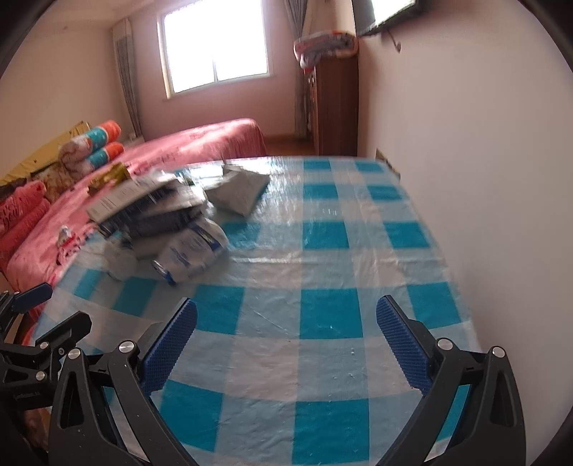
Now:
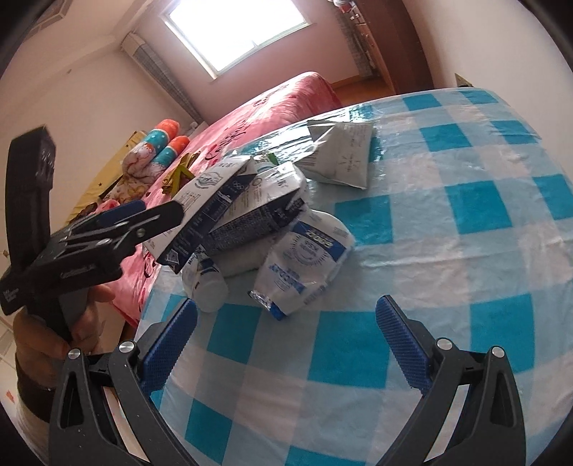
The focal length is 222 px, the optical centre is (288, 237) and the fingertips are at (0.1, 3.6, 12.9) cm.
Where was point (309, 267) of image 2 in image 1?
[196, 252]
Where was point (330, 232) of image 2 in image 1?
[214, 234]
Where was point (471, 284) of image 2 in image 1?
[304, 278]
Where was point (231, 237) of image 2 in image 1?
[149, 226]
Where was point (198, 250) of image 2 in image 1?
[124, 230]
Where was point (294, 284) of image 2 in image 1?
[184, 262]
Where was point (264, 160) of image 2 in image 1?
[184, 182]
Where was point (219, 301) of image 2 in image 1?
[129, 273]
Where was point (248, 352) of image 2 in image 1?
[143, 309]
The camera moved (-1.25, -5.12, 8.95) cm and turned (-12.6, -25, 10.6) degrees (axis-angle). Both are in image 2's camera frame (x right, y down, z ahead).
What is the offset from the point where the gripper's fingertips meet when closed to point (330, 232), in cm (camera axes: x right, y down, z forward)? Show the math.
Match in image 1: (214, 234)
Lens distortion: small
With the camera's turn undone = (214, 234) rotated by (12.6, 25, -10.6) degrees = (309, 190)
Shift in y = 190 − 232 = -42 px
Pixels from centre = 190 − 237 = -47 px
Depth = (focal length × move down − pixels from centre × move ahead) ÷ shift = (222 × (-5.12) − (-47) × 8.95) ÷ (-42) = (-1136.64 − (-420.65)) ÷ (-42) = -715.99 ÷ (-42) = 17.0 cm
Right of the camera = (x − centre x) × depth ÷ focal length = (330 − 288) × 17.0 ÷ 222 = 3.2 cm
Down from the camera = (y − centre y) × depth ÷ focal length = (232 − 237) × 17.0 ÷ 222 = -0.4 cm
From the fingertips = (right, down, depth) − fingertips = (3.2, -0.4, 17.0) − (0.1, 3.6, 12.9) = (3.1, -4.0, 4.1) cm
Between the fingers? no
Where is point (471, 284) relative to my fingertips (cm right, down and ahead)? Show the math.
Match in image 1: (304, 278)
Lens distortion: too large to triangulate
Depth ≈ 11.2 cm
Right of the camera ≈ 12.8 cm
Down from the camera ≈ 3.3 cm
From the fingertips = (right, down, depth) − fingertips = (12.8, 3.3, 11.2) − (0.1, 3.6, 12.9) = (12.7, -0.3, -1.7) cm
Between the fingers? no
